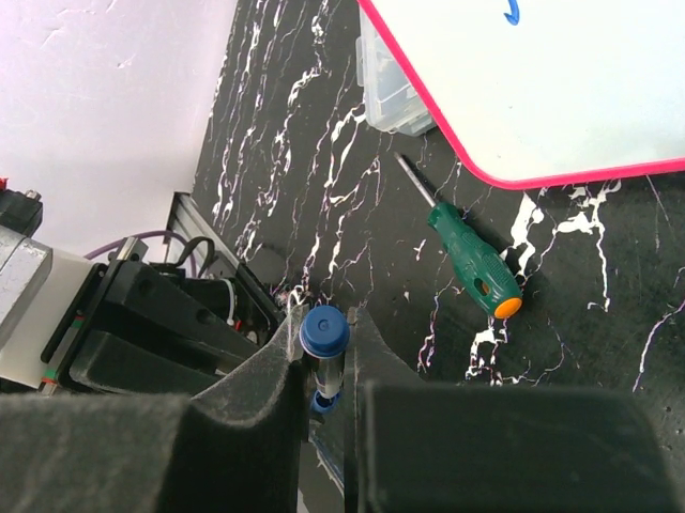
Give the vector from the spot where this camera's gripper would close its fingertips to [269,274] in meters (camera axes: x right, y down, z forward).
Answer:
(-0.076, 0.000, 0.360)

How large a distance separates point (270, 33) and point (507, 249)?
0.437 metres

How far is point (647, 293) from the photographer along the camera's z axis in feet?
0.692

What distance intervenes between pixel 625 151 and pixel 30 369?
26.9 centimetres

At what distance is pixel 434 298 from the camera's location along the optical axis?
1.037 feet

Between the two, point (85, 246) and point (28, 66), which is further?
point (85, 246)

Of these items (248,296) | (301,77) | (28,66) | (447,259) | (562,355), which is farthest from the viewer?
(28,66)

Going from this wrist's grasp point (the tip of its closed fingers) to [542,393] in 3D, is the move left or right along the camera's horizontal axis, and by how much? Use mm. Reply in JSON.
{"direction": "right", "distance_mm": 18}

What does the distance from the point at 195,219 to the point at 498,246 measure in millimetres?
550

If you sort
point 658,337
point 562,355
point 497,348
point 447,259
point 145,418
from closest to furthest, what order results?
point 145,418, point 658,337, point 562,355, point 497,348, point 447,259

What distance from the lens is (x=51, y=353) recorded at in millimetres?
201

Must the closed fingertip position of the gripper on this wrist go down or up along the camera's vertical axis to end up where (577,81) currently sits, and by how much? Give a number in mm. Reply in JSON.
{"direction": "up", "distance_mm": 89}

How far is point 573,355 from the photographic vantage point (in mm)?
235

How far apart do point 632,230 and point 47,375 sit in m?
0.274

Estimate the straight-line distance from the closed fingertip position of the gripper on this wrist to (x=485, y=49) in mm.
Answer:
134

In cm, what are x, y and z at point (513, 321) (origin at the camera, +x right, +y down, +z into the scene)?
(9.9, 3.8, 26.6)

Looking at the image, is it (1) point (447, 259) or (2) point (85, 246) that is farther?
(2) point (85, 246)

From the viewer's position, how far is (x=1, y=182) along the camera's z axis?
172 millimetres

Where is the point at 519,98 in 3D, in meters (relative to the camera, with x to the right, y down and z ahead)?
(0.080, -0.071, 0.206)

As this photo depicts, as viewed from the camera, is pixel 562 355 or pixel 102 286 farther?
pixel 562 355

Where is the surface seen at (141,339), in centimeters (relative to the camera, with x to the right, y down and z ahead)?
(-9.5, 3.9, 22.1)

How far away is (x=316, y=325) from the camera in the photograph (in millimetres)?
111

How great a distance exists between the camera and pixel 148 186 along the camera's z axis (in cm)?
76.0

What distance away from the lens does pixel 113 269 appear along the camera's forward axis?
0.710ft

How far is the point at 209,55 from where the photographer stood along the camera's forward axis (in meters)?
0.709

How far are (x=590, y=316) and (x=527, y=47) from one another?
0.440 ft

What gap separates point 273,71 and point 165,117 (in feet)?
0.860
